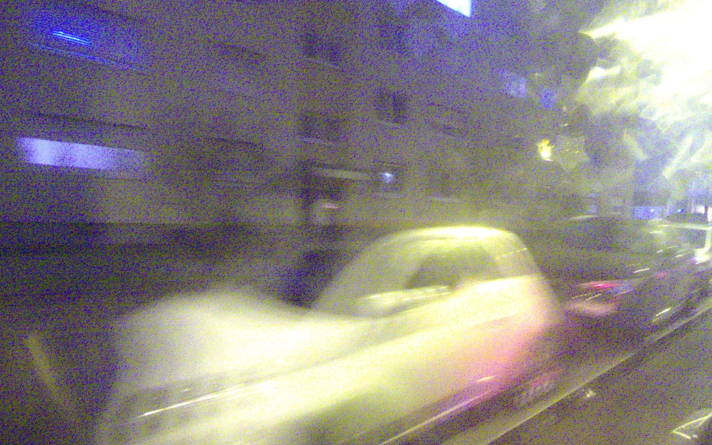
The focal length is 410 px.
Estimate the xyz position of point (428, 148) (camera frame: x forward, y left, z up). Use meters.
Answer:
(17.80, -3.12, 3.05)

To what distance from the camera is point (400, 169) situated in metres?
18.2

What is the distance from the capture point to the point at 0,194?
947 cm

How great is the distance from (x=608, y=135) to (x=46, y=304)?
31.9 meters

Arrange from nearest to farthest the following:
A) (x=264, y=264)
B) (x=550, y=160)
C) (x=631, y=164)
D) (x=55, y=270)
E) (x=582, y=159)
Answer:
(x=264, y=264) < (x=55, y=270) < (x=550, y=160) < (x=582, y=159) < (x=631, y=164)

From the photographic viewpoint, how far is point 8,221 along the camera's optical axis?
9605mm

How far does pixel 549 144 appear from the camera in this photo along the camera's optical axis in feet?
78.6

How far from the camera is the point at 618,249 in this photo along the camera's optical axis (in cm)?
551

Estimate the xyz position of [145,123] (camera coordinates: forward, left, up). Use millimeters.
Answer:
(11219, 5724, 2584)

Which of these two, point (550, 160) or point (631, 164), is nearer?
point (550, 160)

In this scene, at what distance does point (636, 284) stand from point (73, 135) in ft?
39.7

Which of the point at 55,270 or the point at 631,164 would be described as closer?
the point at 55,270

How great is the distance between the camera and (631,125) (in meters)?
30.7

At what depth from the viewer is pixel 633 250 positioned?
5422mm

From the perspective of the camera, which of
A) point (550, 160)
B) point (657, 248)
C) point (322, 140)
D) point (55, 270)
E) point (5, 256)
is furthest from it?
point (550, 160)

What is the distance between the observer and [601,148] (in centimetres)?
2793

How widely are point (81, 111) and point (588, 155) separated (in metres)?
27.1

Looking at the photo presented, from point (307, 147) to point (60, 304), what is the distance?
10.0 meters

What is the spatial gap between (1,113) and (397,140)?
40.1 ft

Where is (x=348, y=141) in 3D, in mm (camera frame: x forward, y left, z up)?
(15446, 274, 2890)

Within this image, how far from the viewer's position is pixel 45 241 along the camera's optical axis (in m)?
10.0

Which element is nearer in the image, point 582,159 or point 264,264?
point 264,264

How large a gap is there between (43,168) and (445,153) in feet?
47.3
